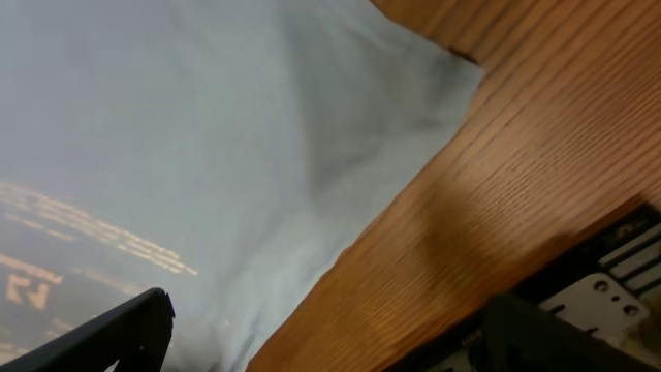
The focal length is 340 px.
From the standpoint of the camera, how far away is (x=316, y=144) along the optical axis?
229 mm

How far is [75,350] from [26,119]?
25.4 centimetres

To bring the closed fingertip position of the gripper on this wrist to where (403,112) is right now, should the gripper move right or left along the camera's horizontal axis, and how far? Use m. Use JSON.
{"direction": "right", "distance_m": 0.048}

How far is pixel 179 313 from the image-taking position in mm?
331

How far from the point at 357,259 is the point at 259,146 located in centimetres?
12.3

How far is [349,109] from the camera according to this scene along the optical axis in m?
0.21

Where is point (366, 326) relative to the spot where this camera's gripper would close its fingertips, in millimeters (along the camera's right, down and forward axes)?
(37, 101, 225)

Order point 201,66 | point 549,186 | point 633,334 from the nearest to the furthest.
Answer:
point 201,66 → point 549,186 → point 633,334

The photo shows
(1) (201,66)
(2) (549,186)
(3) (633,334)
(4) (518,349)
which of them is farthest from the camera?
(3) (633,334)

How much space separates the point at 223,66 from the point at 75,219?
7.59 inches

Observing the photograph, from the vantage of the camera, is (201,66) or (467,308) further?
(467,308)

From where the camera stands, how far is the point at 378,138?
8.81 inches

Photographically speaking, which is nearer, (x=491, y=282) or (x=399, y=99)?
(x=399, y=99)

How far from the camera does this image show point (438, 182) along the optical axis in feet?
0.78

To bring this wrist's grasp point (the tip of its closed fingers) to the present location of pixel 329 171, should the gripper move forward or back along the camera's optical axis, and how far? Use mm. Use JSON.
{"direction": "forward", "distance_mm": 143}

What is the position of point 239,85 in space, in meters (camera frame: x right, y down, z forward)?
(-0.056, -0.063, 0.212)

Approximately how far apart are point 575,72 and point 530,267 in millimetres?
149

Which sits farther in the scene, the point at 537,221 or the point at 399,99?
the point at 537,221

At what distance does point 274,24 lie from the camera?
0.19 m

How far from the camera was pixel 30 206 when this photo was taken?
275mm

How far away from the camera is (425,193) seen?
0.24 metres

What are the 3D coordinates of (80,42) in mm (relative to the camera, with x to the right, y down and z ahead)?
(-154, -88, 206)

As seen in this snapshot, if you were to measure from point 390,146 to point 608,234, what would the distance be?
0.18 metres

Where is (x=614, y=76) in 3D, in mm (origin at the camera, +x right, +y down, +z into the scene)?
(167, -63, 194)

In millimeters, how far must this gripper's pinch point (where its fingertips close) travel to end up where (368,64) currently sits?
152

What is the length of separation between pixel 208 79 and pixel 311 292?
19.8 centimetres

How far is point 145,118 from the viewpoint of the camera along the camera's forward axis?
0.23 metres
